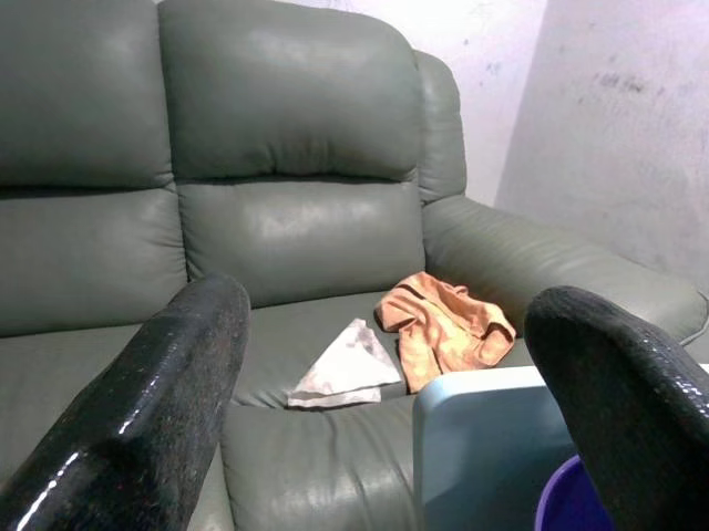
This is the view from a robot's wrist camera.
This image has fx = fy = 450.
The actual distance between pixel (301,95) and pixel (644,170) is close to 89 centimeters.
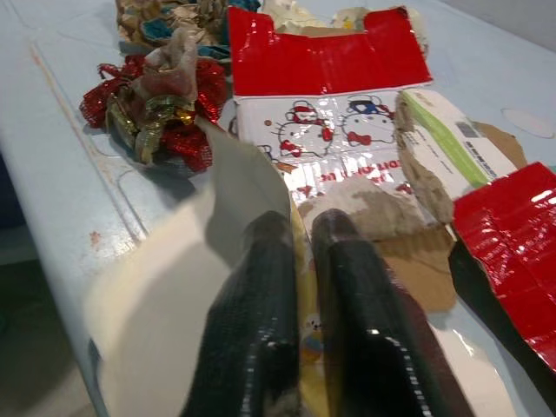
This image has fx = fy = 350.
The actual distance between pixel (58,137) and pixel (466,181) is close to 20 centimeters.
